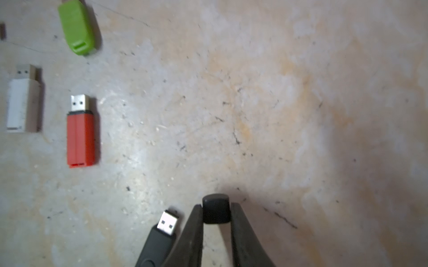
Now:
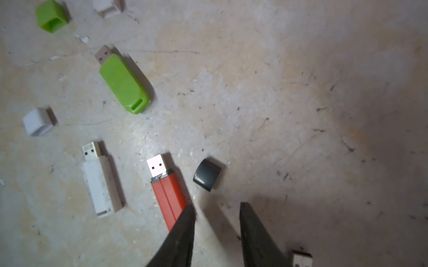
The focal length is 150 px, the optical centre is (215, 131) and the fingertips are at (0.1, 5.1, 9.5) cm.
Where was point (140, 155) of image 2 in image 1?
[70, 92]
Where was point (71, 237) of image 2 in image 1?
out of view
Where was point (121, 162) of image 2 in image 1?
[51, 92]
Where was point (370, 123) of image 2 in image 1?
[258, 126]
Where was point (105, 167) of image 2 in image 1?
[32, 90]
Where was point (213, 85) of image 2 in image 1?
[151, 55]
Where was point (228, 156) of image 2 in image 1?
[143, 117]
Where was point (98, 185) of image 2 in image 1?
[19, 103]
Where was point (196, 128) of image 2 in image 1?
[125, 85]
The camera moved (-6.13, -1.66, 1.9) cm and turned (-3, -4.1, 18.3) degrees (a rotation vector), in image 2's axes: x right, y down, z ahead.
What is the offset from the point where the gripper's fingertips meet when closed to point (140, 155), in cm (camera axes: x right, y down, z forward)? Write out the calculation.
Same point in image 1: (70, 92)
Lens distortion: small
Without the rotation = (70, 92) rotated by (3, 4.1, -18.3) degrees = (83, 130)
Shift in x = 83 - 140 = -57 px
Pixels from centre = 83 - 215 = -132 px
Depth = (focal length × move right - pixels from centre × move ahead) / shift = (150 × (-6.13) - (-132) × 1.9) / (-57) = (-919.5 - (-250.8)) / (-57) = -668.7 / (-57) = 11.7 cm
Right of the camera = (x - centre x) × depth / focal length = (140 - 215) × 11.7 / 150 = -5.8 cm
Down from the camera = (y - centre y) × depth / focal length = (155 - 131) × 11.7 / 150 = 1.9 cm
From the fingertips = (right, down, depth) - fingertips = (-5.8, 1.9, 11.7) - (0.1, 5.1, 9.5) = (-5.9, -3.2, 2.2) cm
Would closing now pinch that exact spot? no
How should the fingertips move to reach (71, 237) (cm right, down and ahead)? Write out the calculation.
Same point in image 1: out of view, so can't triangulate
Depth by eye ≈ 12.5 cm
Right of the camera ≈ -12.1 cm
Down from the camera ≈ 8.3 cm
From the fingertips = (right, down, depth) - fingertips = (-12.1, 8.3, 12.5) - (0.1, 5.1, 9.5) = (-12.2, 3.2, 3.0) cm
Would closing now pinch that exact spot? no
